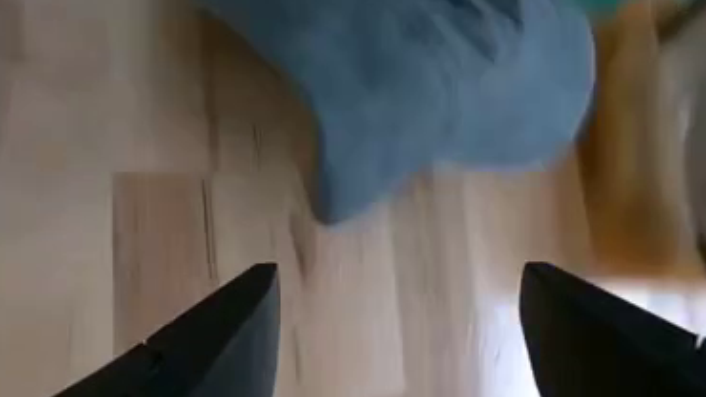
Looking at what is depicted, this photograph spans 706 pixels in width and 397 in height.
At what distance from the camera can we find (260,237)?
26.7 centimetres

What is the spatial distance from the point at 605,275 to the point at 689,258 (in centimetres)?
5.3

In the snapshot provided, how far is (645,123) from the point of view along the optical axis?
1.217ft

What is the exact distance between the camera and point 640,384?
0.072 meters

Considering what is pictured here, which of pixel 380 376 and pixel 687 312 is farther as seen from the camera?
pixel 687 312

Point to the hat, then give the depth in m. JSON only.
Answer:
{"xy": [380, 8], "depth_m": 0.234}

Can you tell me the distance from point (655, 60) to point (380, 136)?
0.749ft

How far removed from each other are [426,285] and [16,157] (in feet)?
0.634

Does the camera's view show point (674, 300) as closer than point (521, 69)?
No

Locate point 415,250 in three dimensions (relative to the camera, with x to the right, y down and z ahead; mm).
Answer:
(31, 26, 315)

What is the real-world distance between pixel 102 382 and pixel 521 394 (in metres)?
0.314

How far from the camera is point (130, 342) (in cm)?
22.8

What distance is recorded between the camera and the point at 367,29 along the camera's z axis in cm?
23.1

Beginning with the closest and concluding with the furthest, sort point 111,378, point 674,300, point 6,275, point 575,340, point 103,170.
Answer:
point 111,378, point 575,340, point 6,275, point 103,170, point 674,300

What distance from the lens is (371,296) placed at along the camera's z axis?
29.5 centimetres

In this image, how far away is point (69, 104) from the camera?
9.04 inches

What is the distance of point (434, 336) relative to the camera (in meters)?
0.313

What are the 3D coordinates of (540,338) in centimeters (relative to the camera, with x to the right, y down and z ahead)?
(3.0, 2.2, 9.8)
